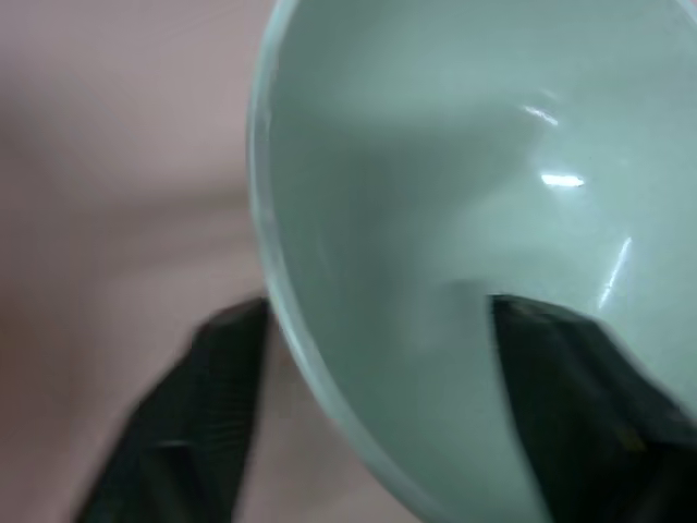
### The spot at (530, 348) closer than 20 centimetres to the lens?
yep

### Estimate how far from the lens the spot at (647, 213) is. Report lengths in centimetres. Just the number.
12.7

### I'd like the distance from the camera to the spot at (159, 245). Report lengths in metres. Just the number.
0.103

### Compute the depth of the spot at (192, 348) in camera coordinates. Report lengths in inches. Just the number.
2.9

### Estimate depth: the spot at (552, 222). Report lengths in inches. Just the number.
5.1

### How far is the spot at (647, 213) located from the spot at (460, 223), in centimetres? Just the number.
5.9

